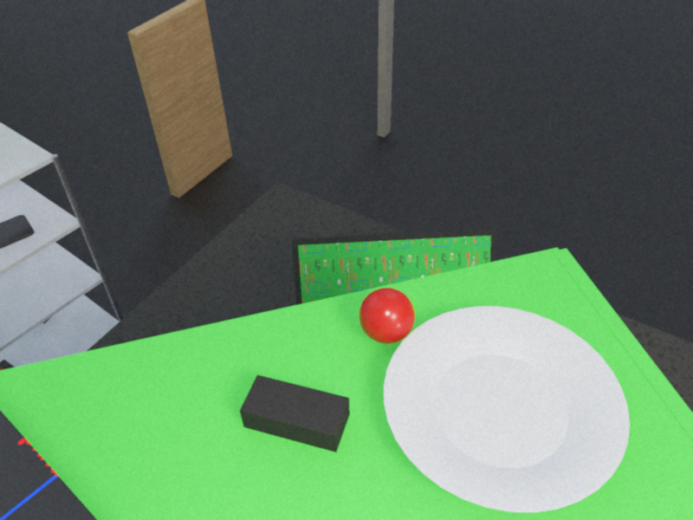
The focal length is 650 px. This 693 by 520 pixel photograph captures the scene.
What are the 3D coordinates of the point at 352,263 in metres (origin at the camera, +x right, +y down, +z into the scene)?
(0.008, 0.004, 0.964)

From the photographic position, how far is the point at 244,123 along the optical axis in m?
2.643

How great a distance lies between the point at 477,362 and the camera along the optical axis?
451 mm

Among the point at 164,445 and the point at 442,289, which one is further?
the point at 442,289

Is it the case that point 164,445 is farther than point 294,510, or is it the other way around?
point 164,445

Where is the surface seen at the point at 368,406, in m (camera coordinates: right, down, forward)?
(0.015, 0.097, 0.432)

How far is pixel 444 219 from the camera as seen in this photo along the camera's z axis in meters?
2.187

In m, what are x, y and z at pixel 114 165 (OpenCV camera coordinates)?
(-0.875, -0.358, 2.458)

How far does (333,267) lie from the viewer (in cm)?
96.5

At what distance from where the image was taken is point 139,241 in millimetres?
2146

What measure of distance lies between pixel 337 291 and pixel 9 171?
2.390ft

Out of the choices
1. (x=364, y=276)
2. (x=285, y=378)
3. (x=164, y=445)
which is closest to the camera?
(x=164, y=445)

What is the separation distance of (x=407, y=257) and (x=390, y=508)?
23.78 inches

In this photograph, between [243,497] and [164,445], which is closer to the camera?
[243,497]

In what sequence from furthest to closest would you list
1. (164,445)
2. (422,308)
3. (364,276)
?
(364,276)
(422,308)
(164,445)

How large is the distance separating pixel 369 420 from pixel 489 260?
58.9cm

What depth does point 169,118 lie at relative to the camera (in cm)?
211.6

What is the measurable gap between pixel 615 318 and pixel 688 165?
2.196 meters

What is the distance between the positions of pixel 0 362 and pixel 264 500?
142.6cm

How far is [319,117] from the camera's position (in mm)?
2662

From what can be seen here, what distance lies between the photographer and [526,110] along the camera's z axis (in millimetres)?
2662

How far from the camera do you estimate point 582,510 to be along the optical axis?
1.240 feet

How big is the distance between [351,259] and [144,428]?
56.6cm
